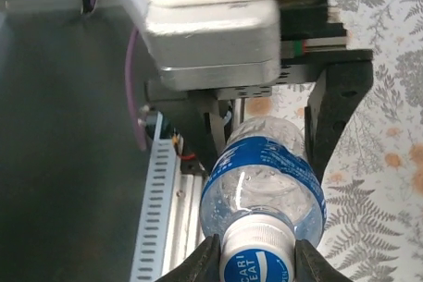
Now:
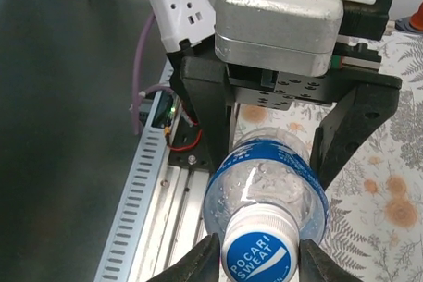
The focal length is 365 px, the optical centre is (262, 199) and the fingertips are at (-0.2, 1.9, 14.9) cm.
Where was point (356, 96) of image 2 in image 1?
[328, 79]
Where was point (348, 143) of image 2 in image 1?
[334, 123]
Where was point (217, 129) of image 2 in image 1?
[200, 139]
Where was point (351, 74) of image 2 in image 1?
[317, 57]
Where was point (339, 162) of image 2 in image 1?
[330, 143]
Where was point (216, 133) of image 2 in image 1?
[201, 143]
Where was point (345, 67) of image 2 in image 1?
[309, 51]
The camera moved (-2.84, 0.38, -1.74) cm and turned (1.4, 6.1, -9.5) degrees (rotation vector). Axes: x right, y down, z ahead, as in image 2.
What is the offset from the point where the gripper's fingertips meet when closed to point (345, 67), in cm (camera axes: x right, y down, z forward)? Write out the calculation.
Same point in image 1: (309, 51)
Lens distortion: small
With the camera's turn undone = (309, 51) rotated by (-1.4, -6.1, 9.5) degrees = (292, 69)
Parallax in x = 292 - 345 = -53 px
Pixels from centre = 292 - 262 = 30 px
Depth = (focal length * move right - pixels from centre * move ahead) / parallax = (365 * (-2.84) - 30 * (-1.74)) / (-53) = (-1036.6 - (-52.2)) / (-53) = -984.4 / (-53) = 18.6 cm
Right of the camera = (x - centre x) * depth / focal length = (345 - 262) * 18.6 / 365 = 4.2 cm
Down from the camera = (y - centre y) * depth / focal length = (67 - 199) * 18.6 / 365 = -6.7 cm
From the fingertips = (right, down, depth) - fingertips = (4.2, -6.7, 18.6) - (-0.2, 1.9, 14.9) = (4.4, -8.6, 3.7) cm
Between the fingers? no
